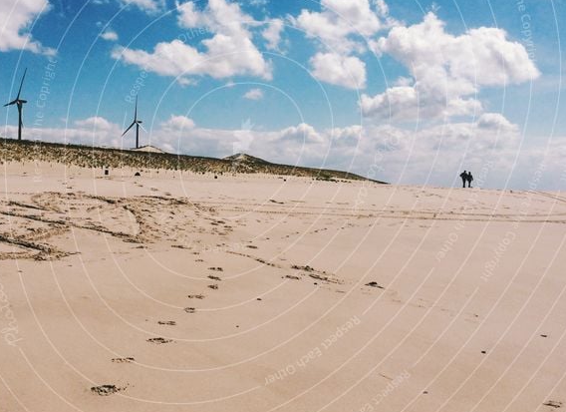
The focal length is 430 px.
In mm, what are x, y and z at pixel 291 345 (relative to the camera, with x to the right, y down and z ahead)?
(97, 1923, 6215)

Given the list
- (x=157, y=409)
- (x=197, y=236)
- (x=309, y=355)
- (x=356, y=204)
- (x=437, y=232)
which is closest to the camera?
(x=157, y=409)

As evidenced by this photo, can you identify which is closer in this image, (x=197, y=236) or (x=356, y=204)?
(x=197, y=236)

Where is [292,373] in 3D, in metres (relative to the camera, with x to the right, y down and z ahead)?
(0.10, 2.02, 5.47)

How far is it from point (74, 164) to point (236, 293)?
4163 cm

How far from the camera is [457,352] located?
655 cm

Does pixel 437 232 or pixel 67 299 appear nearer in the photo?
pixel 67 299

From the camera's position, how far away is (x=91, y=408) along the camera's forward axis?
4315mm

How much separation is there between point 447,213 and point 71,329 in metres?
20.5

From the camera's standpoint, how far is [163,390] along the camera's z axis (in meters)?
4.74

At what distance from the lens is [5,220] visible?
1110 centimetres

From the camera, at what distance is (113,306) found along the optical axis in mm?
6647

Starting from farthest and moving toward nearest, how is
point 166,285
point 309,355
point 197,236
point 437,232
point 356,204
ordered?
point 356,204, point 437,232, point 197,236, point 166,285, point 309,355

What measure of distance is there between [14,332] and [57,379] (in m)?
1.30

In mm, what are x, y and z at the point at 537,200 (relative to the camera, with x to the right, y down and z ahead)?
(20351, -587, 37224)

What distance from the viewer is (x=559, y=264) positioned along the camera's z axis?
40.8 feet

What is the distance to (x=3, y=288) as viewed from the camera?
6.63m

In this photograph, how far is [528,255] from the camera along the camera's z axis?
1334 cm

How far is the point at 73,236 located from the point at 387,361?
7912 mm

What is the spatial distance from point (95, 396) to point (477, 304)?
7078 mm

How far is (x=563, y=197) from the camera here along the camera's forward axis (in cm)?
4376

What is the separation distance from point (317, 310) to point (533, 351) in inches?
124

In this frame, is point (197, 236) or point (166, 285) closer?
point (166, 285)
